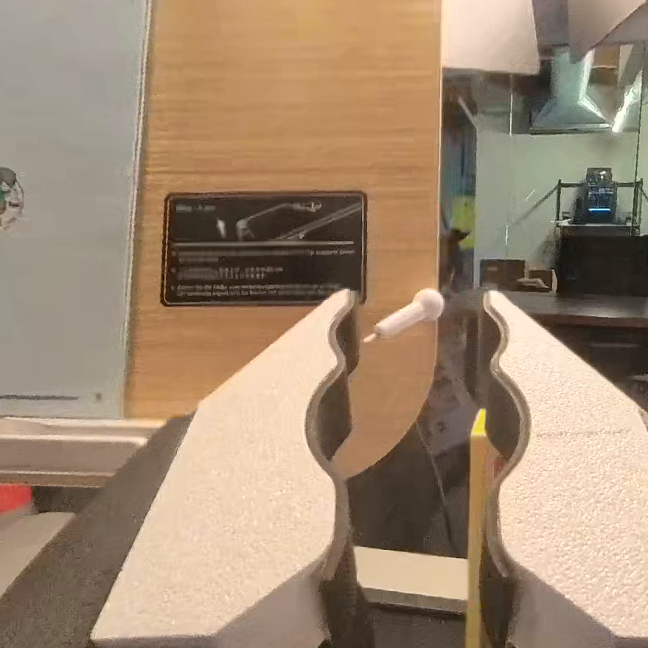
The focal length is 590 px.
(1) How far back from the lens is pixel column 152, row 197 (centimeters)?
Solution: Roughly 22.0 cm from the viewpoint.
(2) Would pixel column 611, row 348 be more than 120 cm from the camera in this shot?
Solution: Yes.
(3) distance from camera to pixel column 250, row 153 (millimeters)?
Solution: 216 mm or so.
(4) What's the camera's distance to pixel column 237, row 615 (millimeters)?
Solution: The depth is 66 mm.
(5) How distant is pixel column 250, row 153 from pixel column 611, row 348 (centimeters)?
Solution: Straight line: 277.0 cm.
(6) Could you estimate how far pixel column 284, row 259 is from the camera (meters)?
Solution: About 0.208 m.
